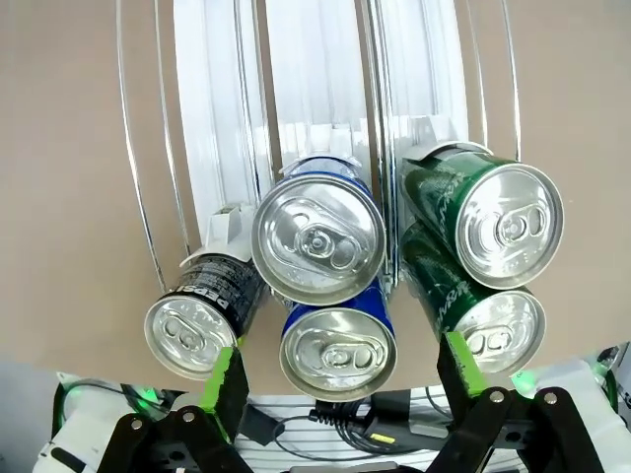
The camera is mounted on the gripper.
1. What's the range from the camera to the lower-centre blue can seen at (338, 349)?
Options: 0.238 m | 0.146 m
0.146 m
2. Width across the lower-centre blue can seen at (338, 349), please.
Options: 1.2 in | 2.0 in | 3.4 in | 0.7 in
2.0 in
